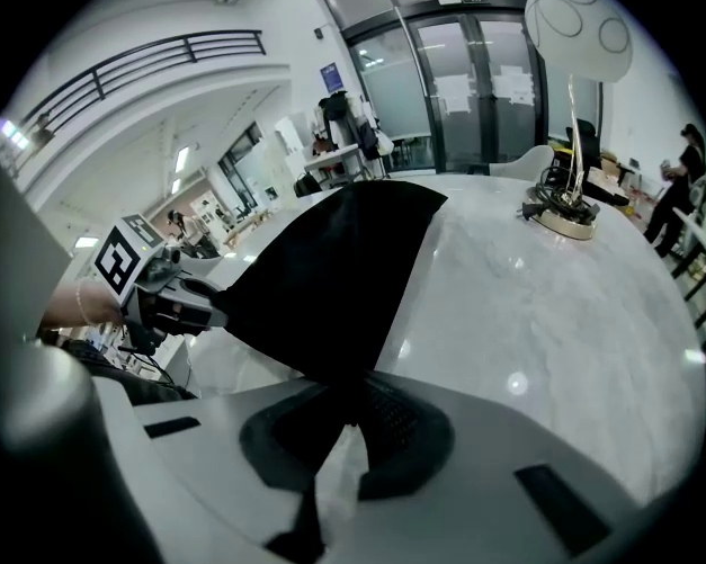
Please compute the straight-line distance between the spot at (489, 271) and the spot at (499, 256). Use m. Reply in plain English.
Going straight from the spot at (489, 271) to the spot at (499, 256) covers 0.04 m.
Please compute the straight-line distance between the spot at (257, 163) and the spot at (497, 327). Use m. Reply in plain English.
Going straight from the spot at (257, 163) to the spot at (497, 327) covers 5.34 m.
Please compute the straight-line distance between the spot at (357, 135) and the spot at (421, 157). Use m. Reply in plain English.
Going straight from the spot at (357, 135) to the spot at (421, 157) covers 1.15 m.
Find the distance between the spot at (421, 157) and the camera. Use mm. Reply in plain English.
Seen from the camera, the spot at (421, 157) lies at a depth of 2376 mm.
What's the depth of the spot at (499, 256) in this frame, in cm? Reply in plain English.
The spot at (499, 256) lies at roughly 18 cm from the camera.
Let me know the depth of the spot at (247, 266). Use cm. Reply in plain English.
Measured from the camera, the spot at (247, 266) is 39 cm away.
